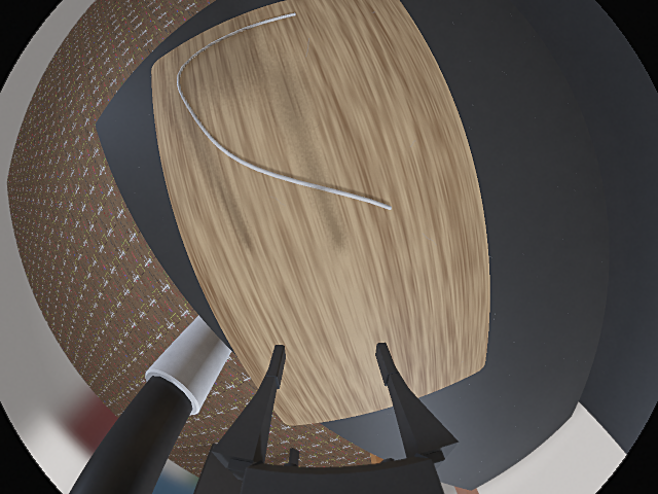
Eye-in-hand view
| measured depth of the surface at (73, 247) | 43.2 inches |
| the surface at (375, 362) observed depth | 8.3 inches |
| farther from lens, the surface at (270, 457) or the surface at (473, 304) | the surface at (270, 457) |
